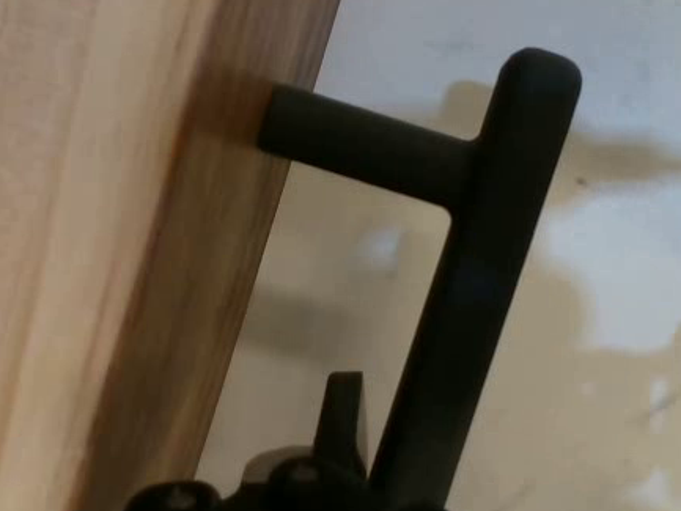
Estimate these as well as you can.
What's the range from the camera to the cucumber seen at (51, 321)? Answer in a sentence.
I can't spot any cucumber.
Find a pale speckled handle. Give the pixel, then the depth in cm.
This photo doesn't show any pale speckled handle.
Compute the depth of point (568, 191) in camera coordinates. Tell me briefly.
24.2 centimetres.
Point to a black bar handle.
(485, 280)
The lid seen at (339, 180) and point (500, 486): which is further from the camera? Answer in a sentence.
I don't see the lid anywhere in the frame.
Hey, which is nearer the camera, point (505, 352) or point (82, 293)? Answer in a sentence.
The nearer one is point (82, 293).
